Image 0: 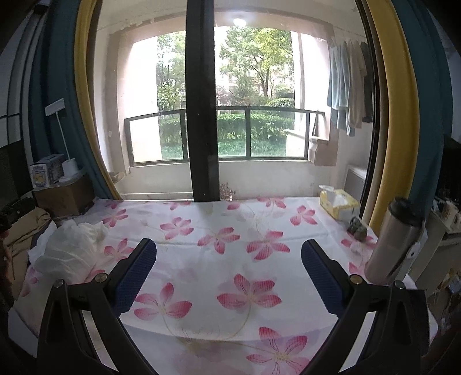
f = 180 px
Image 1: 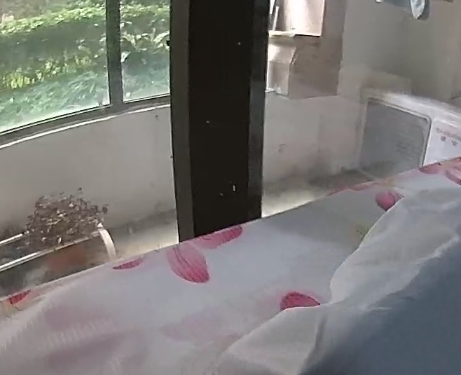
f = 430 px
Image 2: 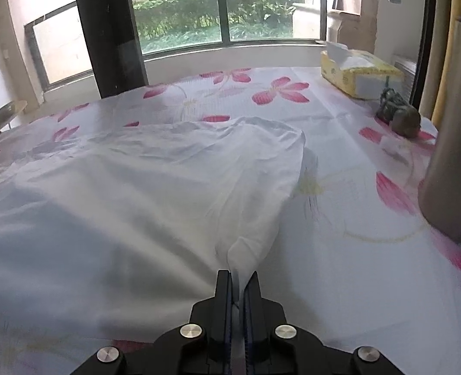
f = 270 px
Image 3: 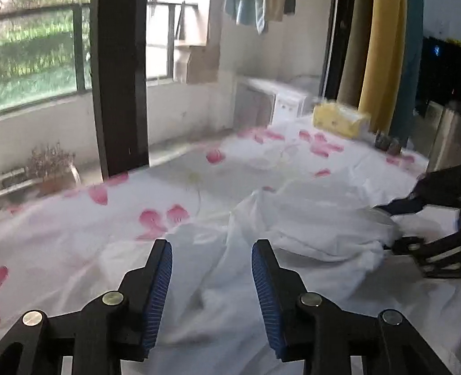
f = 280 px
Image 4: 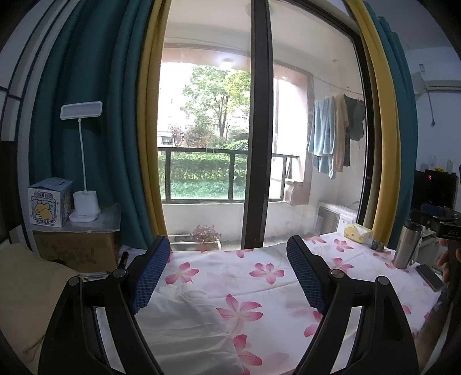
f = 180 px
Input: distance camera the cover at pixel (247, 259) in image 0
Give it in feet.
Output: 1.1
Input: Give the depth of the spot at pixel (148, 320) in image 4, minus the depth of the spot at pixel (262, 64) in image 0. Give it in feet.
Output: -4.3
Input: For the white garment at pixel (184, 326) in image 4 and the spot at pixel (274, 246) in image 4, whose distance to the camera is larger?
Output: spot at pixel (274, 246) in image 4
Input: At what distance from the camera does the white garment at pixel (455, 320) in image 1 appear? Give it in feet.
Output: 0.5
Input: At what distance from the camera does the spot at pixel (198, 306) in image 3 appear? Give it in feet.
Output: 0.7
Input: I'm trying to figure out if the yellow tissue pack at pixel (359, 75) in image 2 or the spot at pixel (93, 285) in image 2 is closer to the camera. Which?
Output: spot at pixel (93, 285) in image 2
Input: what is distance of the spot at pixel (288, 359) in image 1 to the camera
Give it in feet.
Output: 0.4
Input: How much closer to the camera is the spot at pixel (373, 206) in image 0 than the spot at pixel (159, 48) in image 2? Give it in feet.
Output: 3.8
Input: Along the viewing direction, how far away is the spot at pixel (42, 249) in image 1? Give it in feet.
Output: 4.8
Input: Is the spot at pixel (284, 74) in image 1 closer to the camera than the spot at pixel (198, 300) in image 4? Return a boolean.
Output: false
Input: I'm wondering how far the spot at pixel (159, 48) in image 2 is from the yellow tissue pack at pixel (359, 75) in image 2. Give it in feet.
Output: 5.8
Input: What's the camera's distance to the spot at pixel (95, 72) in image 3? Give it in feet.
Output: 1.2
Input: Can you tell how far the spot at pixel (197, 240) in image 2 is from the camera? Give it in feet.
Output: 0.5
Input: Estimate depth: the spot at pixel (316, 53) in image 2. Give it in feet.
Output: 5.6
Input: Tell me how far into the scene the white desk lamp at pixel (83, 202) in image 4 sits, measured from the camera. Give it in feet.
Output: 1.4
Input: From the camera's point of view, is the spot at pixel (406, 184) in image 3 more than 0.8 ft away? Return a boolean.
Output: true
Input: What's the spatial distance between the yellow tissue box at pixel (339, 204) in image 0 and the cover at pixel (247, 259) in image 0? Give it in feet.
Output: 1.0
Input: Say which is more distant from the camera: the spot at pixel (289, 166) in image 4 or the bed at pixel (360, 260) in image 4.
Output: spot at pixel (289, 166) in image 4
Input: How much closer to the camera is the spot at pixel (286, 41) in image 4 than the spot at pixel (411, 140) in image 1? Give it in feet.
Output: 2.4
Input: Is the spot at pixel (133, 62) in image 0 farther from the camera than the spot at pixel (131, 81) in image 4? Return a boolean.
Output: true
